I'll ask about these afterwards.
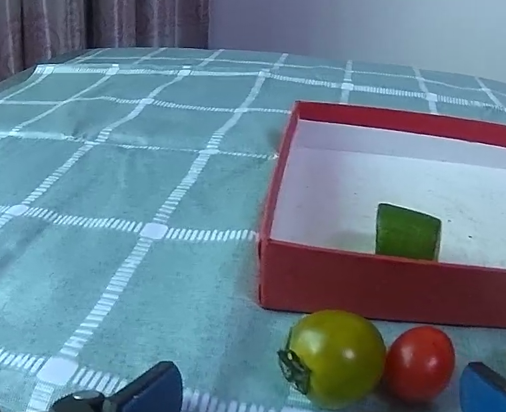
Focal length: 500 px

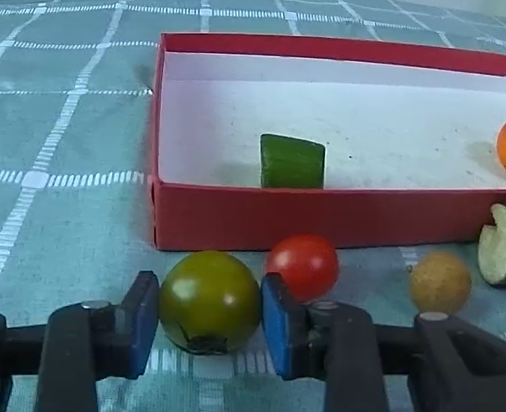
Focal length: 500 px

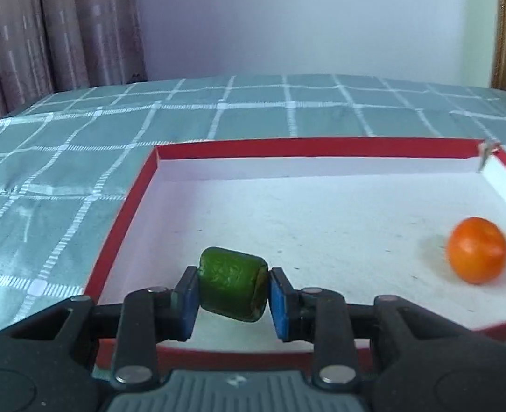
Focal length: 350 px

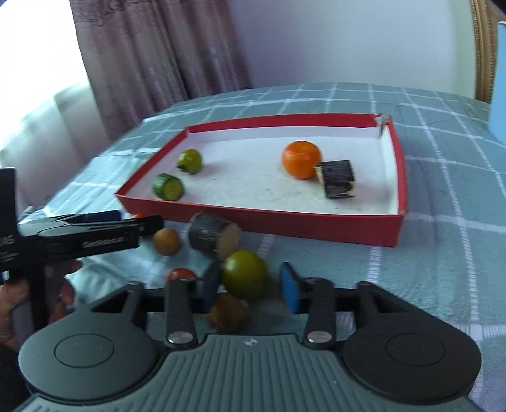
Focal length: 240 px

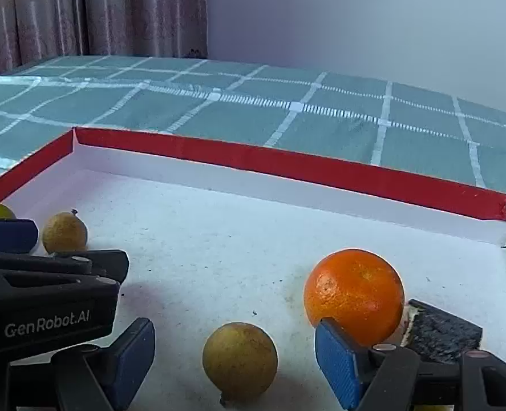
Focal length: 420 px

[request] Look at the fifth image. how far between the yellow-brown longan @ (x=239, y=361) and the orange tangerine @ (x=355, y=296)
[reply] 5.5 cm
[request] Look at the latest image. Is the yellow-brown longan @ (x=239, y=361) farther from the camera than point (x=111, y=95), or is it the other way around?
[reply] point (x=111, y=95)
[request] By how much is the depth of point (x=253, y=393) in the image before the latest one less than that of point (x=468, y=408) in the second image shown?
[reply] 2.6 cm
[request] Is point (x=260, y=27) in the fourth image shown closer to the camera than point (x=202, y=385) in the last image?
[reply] no
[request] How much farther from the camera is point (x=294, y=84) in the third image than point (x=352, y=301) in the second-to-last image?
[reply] 45.5 cm
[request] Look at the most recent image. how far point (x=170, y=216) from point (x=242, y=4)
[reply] 110.0 cm
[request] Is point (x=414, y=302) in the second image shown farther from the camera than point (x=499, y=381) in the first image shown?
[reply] yes
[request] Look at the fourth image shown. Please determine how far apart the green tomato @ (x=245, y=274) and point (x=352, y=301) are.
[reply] 6.4 cm
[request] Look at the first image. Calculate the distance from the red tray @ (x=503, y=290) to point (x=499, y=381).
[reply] 8.1 cm
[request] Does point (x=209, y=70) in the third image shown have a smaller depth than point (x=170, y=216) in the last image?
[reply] no
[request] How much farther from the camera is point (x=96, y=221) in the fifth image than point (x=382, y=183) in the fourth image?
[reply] 3.5 cm
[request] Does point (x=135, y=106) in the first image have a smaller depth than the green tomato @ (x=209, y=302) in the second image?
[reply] no
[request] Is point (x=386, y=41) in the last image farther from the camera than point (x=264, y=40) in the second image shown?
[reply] yes
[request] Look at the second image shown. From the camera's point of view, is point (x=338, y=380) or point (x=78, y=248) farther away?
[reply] point (x=78, y=248)
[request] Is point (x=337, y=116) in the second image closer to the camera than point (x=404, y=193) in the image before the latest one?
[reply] no
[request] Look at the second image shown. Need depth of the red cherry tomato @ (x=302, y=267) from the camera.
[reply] 18.4 cm
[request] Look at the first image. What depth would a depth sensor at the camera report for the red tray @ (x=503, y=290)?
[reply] 18.0 cm
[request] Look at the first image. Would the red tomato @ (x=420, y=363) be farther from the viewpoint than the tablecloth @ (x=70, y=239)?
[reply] no
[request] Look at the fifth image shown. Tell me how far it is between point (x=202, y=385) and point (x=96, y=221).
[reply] 13.6 cm
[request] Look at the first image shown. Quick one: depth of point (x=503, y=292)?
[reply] 18.1 cm
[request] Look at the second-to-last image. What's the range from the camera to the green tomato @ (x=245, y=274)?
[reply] 12.9 cm
